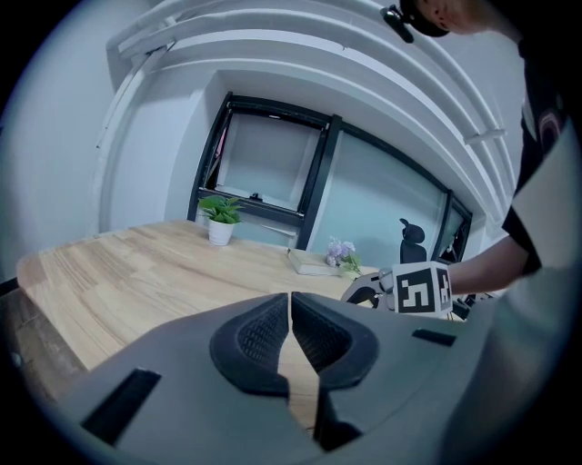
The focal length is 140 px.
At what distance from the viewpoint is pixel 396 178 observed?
106.6cm

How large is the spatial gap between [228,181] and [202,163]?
0.913 feet

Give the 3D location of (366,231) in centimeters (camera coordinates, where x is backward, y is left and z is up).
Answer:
(-115.0, -69.4, -1.7)

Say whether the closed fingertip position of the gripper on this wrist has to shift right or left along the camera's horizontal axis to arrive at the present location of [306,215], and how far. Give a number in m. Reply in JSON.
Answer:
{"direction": "right", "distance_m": 0.113}

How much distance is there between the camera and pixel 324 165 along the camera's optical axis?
37.35 inches

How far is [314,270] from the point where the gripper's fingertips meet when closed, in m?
0.411

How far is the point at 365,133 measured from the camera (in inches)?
37.20

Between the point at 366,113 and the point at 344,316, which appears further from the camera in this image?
the point at 366,113

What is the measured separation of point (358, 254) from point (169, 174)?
62.40 inches

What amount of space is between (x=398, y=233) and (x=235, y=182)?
64.94 inches

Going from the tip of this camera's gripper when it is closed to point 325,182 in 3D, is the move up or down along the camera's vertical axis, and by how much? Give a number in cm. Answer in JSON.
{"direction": "up", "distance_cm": 40.6}

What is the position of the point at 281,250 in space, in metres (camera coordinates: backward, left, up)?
(-0.691, 0.041, -0.107)

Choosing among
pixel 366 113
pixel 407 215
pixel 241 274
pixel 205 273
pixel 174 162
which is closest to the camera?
pixel 205 273

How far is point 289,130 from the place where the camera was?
1021 mm

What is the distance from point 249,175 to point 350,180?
862 millimetres

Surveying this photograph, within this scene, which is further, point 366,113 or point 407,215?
point 407,215

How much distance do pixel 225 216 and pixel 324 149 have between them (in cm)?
87.3

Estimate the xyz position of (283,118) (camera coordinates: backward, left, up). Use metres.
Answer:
(-0.909, 0.050, 0.879)

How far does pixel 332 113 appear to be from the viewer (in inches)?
34.19

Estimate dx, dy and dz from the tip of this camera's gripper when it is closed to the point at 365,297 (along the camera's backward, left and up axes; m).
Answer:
(-0.123, -0.140, -0.081)

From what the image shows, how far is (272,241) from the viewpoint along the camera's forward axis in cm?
109.5

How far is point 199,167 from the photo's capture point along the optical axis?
88.0cm

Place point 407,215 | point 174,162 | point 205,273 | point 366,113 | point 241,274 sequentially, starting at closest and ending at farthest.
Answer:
point 205,273, point 241,274, point 174,162, point 366,113, point 407,215

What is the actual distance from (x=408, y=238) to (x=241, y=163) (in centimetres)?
145.6

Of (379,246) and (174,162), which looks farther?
(379,246)

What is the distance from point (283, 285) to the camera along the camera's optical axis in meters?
0.382

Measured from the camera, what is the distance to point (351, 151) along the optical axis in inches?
39.99
